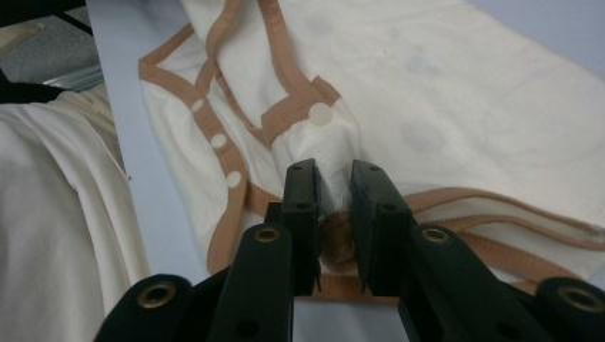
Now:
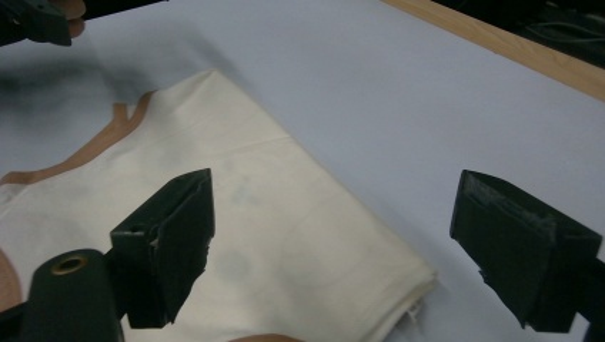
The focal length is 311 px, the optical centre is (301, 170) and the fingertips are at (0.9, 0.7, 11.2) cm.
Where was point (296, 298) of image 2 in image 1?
[513, 175]
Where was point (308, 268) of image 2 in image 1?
[523, 146]
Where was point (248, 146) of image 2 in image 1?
[414, 14]
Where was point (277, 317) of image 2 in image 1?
[493, 190]
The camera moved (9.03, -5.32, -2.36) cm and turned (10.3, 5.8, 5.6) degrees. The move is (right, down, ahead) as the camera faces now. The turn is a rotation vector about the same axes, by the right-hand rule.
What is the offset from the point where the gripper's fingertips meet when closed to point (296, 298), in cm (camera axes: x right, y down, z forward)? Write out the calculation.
Match in image 1: (513, 175)
Lens distortion: small
Without the rotation = (513, 175) rotated by (-10.3, -5.8, -5.6) degrees = (474, 211)
Parallax in x = 474 - 296 = 178 px
Pixels from centre = 474 - 301 = 173 px
Depth = (focal length * move right - pixels from centre * move ahead) / parallax = (311 * 9.03 - 173 * (-2.36)) / 178 = (2808.33 - (-408.28)) / 178 = 3216.61 / 178 = 18.1 cm
Right of the camera = (x - centre x) * depth / focal length = (296 - 301) * 18.1 / 311 = -0.3 cm
Down from the camera = (y - centre y) * depth / focal length = (298 - 170) * 18.1 / 311 = 7.4 cm
Offset = (right, down, depth) - fingertips = (-0.3, 7.4, 18.1) - (0.9, 0.7, 11.2) = (-1.2, 6.7, 6.9) cm
Between the fingers? no
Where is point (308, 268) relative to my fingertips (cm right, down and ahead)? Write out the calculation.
Match in image 1: (523, 146)
Lens distortion: small
Without the rotation = (523, 146) rotated by (-10.3, -5.8, -5.6) degrees = (477, 183)
Parallax in x = 477 - 308 = 169 px
Pixels from centre = 477 - 301 = 176 px
Depth = (focal length * move right - pixels from centre * move ahead) / parallax = (311 * 9.03 - 176 * (-2.36)) / 169 = (2808.33 - (-415.36)) / 169 = 3223.69 / 169 = 19.1 cm
Right of the camera = (x - centre x) * depth / focal length = (308 - 301) * 19.1 / 311 = 0.4 cm
Down from the camera = (y - centre y) * depth / focal length = (268 - 170) * 19.1 / 311 = 6.0 cm
Offset = (right, down, depth) - fingertips = (0.4, 6.0, 19.1) - (0.9, 0.7, 11.2) = (-0.5, 5.3, 7.9) cm
Between the fingers? no
